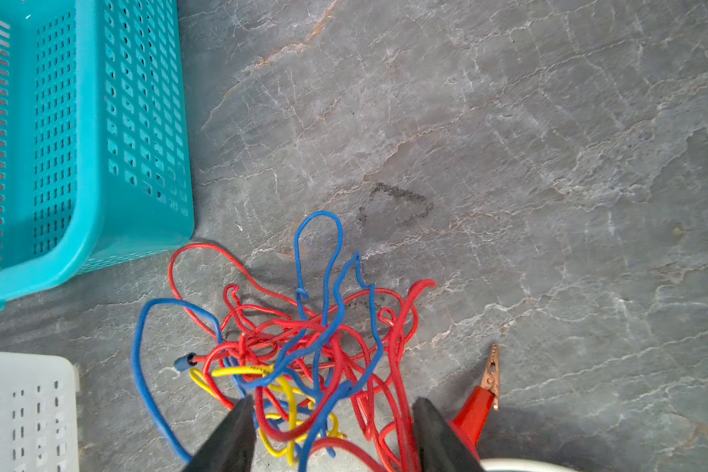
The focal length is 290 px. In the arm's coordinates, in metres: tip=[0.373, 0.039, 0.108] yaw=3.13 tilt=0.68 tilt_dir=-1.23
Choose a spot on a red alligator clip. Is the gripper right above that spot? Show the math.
Red alligator clip: pixel (476, 412)
Where the gripper would land: (369, 360)
Error right in the image ≈ 0.057 m
Error up in the image ≈ -0.022 m
Image right, in the arm's axes = (cos(yaw), sin(yaw)) = (cos(3.13), sin(3.13)) = (-1.000, 0.012)
Image up, in the arm's axes = (-sin(yaw), cos(yaw)) = (-0.012, -1.000)
Move = error right × image right + error up × image up = 0.057 × (-1.000, 0.012) + (-0.022) × (-0.012, -1.000) = (-0.057, 0.023) m
Goal = tip + move = (0.373, 0.039) + (-0.057, 0.023) = (0.316, 0.062) m
Length of the move = √((-0.057)² + 0.023²) = 0.061 m
Lined up (within 0.02 m)? 0.061 ≥ 0.02, so no
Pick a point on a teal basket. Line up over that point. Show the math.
Teal basket: pixel (128, 134)
Where the gripper would land: (369, 360)
Error right in the image ≈ -0.121 m
Error up in the image ≈ 0.121 m
Image right, in the arm's axes = (cos(yaw), sin(yaw)) = (cos(3.13), sin(3.13)) = (-1.000, 0.012)
Image up, in the arm's axes = (-sin(yaw), cos(yaw)) = (-0.012, -1.000)
Move = error right × image right + error up × image up = -0.121 × (-1.000, 0.012) + 0.121 × (-0.012, -1.000) = (0.120, -0.122) m
Goal = tip + move = (0.373, 0.039) + (0.120, -0.122) = (0.493, -0.083) m
Length of the move = √(0.120² + (-0.122)²) = 0.171 m
Lined up to begin with (within 0.02 m)? 0.171 ≥ 0.02, so no
